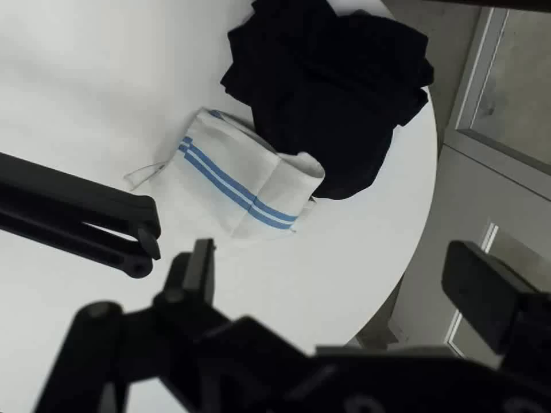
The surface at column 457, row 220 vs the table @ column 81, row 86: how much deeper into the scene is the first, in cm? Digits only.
105.2
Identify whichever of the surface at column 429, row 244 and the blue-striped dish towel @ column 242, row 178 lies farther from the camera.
surface at column 429, row 244
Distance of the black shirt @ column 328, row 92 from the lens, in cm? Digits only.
54.7
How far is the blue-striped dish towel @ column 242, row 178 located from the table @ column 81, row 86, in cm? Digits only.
23.6
